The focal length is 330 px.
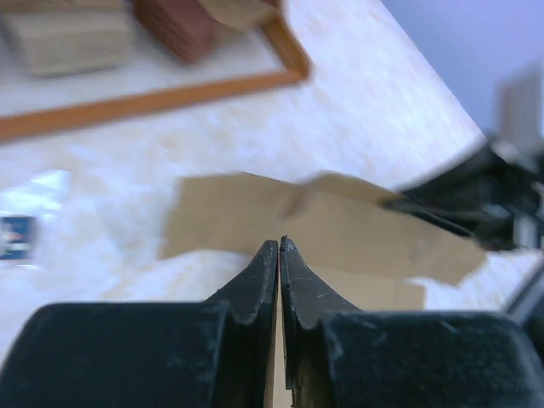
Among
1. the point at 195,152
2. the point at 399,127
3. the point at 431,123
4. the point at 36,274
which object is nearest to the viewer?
the point at 36,274

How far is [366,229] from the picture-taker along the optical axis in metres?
0.349

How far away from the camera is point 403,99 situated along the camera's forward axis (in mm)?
578

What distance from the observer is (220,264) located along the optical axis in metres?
0.341

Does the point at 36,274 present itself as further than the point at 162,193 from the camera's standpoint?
No

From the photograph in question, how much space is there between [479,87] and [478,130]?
0.317 feet

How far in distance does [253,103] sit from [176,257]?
23.2 centimetres

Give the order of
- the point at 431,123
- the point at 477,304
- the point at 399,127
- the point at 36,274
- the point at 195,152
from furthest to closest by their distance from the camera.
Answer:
1. the point at 431,123
2. the point at 399,127
3. the point at 477,304
4. the point at 195,152
5. the point at 36,274

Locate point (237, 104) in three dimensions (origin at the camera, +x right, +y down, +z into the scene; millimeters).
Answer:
(-51, -131, 434)

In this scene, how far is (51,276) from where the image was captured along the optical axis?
28.1 cm

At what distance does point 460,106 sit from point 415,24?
213 mm

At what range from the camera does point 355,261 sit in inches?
14.68

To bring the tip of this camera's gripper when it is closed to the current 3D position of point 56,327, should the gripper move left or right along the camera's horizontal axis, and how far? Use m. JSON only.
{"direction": "left", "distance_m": 0.023}

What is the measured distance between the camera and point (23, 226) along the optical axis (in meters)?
0.282

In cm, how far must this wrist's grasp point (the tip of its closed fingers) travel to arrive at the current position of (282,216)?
18.1

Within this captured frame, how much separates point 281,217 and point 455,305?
28.2cm

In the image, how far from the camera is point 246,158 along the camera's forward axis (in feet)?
1.331

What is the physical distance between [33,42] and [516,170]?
39.5 centimetres

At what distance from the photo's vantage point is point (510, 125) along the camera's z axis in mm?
155

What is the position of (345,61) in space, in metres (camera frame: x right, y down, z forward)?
(0.117, -0.242, 0.559)

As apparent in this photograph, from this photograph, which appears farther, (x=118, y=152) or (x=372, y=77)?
(x=372, y=77)

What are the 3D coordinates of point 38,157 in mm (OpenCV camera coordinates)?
(-228, -45, 315)

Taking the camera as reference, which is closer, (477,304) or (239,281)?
(239,281)

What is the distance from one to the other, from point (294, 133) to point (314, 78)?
0.394 ft

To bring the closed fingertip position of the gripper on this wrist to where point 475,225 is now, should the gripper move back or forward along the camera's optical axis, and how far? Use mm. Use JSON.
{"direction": "forward", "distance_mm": 93}

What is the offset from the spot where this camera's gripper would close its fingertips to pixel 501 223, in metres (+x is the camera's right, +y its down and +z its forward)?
(0.144, -0.007, 0.061)

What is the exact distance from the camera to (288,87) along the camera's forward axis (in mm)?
482
